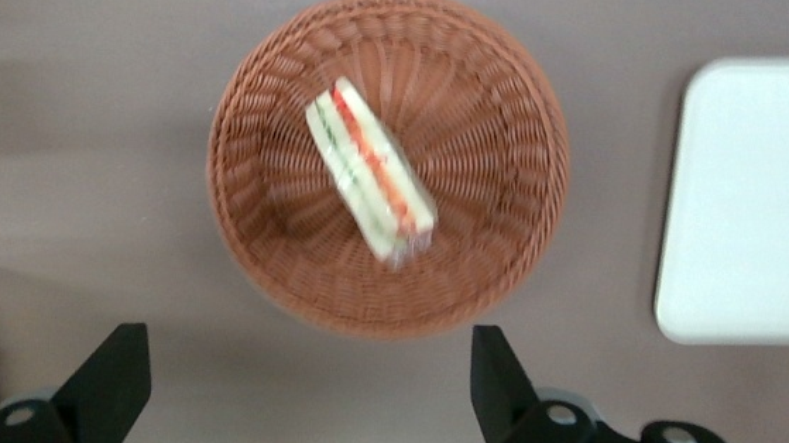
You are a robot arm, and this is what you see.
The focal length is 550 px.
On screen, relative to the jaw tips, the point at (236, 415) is lower.
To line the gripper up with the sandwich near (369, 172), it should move 2.4 cm to the right and 0.1 cm up.
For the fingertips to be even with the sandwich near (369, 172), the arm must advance 24.3 cm.
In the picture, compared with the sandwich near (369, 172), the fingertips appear lower.
